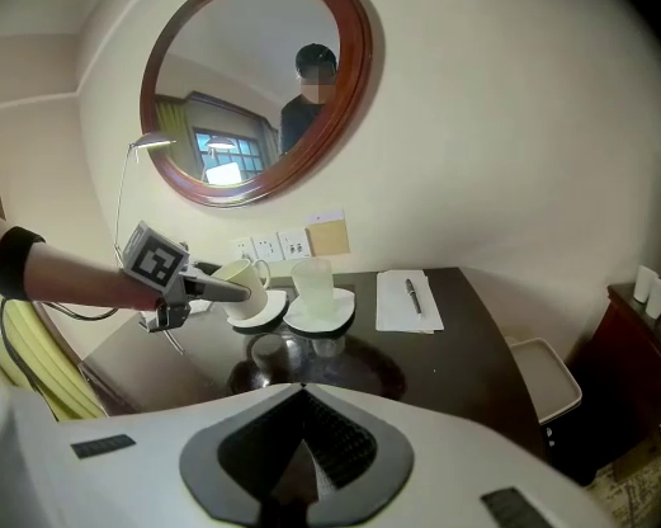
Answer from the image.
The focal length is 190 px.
**Question:** How far is pixel (338,340) from pixel (259,272)?
a. 112mm b. 804mm c. 216mm d. 417mm
**Answer:** d.

**Question:** whether pixel (184,213) is farther from the viewer than pixel (250,130)
a. Yes b. No
**Answer:** a.

**Question:** At what distance from the camera does pixel (215,177) appear?
a. 897mm b. 499mm
**Answer:** b.

**Question:** In this picture, how far from the camera is pixel (259,272)?
a. 999mm b. 1603mm c. 623mm d. 2571mm
**Answer:** c.

**Question:** closer to camera: pixel (173,359) or pixel (452,191)?
a. pixel (173,359) b. pixel (452,191)
**Answer:** a.

